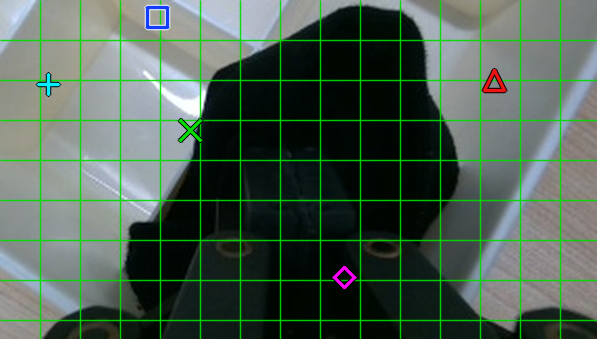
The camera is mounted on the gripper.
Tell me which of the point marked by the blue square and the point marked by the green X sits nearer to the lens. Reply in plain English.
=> Of the point marked by the blue square and the point marked by the green X, nearest the camera position is the point marked by the blue square.
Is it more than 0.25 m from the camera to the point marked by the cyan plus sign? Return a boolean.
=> False
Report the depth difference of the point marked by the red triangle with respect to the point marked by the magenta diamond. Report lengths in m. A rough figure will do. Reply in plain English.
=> Along the optical axis, the point marked by the red triangle lies beyond the point marked by the magenta diamond by 0.06 m.
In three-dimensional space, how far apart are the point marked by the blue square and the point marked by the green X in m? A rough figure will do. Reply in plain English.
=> The distance from the point marked by the blue square to the point marked by the green X is 0.04 m.
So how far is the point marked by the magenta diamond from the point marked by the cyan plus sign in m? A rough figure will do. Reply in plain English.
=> The 3D distance between the point marked by the magenta diamond and the point marked by the cyan plus sign comes to 0.11 m.
